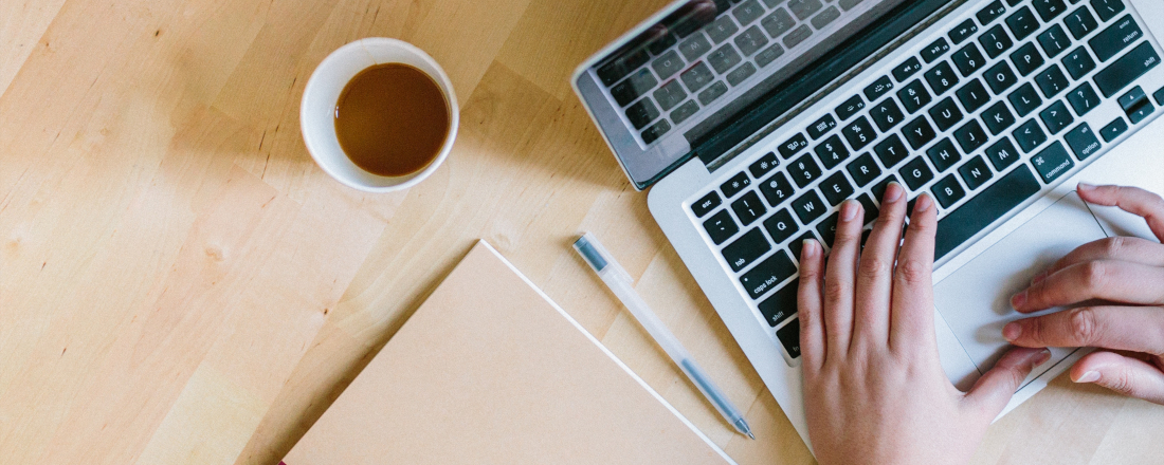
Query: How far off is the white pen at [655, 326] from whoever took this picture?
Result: It's 44.9 cm away.
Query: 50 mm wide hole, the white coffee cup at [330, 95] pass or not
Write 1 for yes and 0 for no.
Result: 0
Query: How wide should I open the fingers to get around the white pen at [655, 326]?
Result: 0.9 cm
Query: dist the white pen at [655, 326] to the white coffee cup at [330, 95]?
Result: That's roughly 21.9 cm.
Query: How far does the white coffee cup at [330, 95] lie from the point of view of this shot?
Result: About 40.7 cm from the camera.
